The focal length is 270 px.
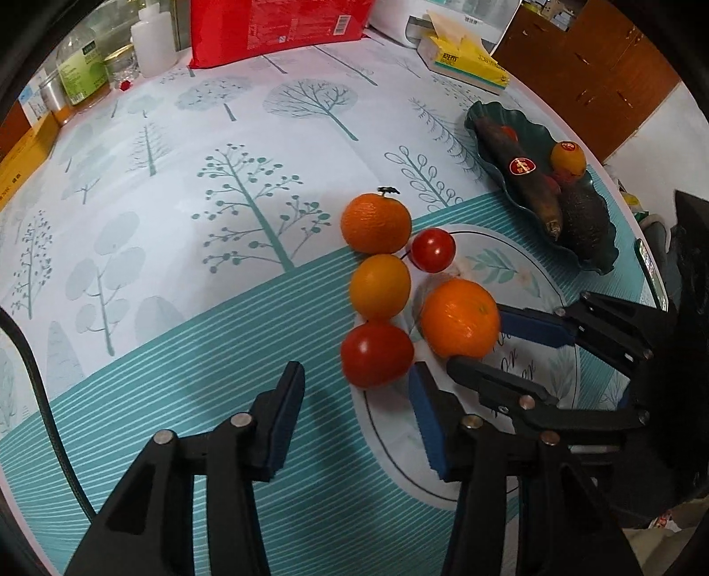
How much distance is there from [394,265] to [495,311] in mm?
59

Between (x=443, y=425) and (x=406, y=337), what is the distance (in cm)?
5.8

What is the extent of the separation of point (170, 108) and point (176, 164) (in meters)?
0.109

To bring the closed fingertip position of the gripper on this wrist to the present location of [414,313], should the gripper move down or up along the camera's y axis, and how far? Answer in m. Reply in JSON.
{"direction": "up", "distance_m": 0.027}

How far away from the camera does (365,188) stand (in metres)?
0.180

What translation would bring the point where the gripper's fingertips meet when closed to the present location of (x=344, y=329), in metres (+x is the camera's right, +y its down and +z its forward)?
(-0.004, -0.019, 0.016)

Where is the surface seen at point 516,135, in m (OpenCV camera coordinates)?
(0.179, -0.180, 0.218)

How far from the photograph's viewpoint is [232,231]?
0.499ft

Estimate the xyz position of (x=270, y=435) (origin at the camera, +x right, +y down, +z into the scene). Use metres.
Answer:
(-0.024, 0.040, 0.072)

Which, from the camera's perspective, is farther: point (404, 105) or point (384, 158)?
point (404, 105)

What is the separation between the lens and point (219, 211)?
0.508 feet

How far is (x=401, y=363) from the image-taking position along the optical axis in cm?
12.4

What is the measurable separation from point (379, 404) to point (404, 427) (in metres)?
0.020

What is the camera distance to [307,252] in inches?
6.16

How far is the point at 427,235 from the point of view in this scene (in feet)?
0.497

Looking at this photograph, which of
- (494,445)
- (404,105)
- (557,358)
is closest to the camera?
(494,445)

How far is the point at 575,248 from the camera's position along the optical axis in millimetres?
179

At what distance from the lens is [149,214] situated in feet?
0.475

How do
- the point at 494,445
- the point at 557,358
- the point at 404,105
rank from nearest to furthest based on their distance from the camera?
1. the point at 494,445
2. the point at 557,358
3. the point at 404,105

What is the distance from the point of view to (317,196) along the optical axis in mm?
171

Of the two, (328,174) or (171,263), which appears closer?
(171,263)

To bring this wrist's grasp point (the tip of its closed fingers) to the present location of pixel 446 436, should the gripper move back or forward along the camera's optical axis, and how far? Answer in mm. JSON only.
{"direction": "back", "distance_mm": 59}

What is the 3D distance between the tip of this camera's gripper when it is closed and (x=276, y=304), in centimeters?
5.4

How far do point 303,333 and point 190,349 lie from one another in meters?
0.064

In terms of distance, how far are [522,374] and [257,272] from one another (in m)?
0.184

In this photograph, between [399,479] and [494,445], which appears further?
[399,479]

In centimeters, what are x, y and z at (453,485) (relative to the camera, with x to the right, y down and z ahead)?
(6.0, 11.0, 12.7)
